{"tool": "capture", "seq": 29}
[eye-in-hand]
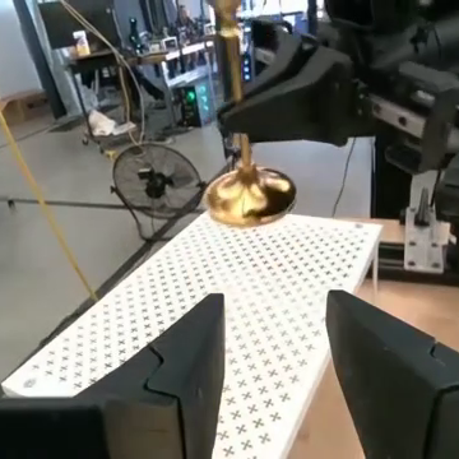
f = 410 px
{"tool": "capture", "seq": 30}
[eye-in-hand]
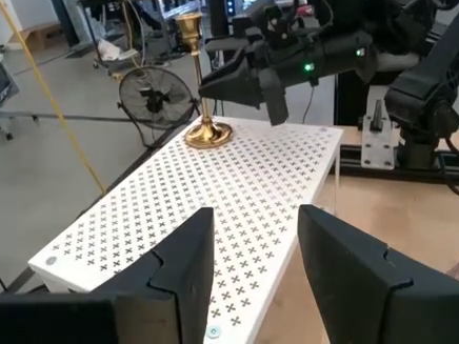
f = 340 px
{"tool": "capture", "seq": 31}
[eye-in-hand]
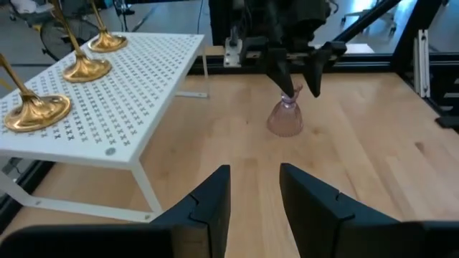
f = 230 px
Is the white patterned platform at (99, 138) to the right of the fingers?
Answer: no
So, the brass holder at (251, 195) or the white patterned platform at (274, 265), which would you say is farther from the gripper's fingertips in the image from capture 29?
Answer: the white patterned platform
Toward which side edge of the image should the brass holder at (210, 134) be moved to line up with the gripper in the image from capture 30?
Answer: right
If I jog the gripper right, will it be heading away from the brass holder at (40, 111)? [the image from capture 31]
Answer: yes
